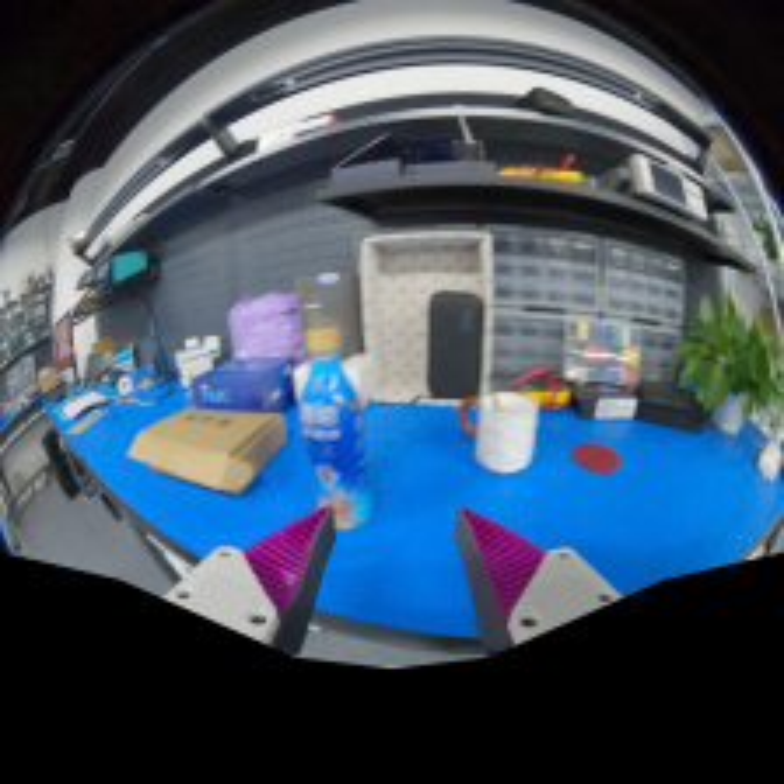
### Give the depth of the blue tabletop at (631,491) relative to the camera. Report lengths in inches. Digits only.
10.7

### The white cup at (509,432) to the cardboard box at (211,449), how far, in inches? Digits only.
14.1

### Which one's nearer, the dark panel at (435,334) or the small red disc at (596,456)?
small red disc

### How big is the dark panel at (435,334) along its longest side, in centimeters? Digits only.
20.1

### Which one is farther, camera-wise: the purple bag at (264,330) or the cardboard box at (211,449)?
purple bag

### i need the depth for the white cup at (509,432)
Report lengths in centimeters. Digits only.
33.7

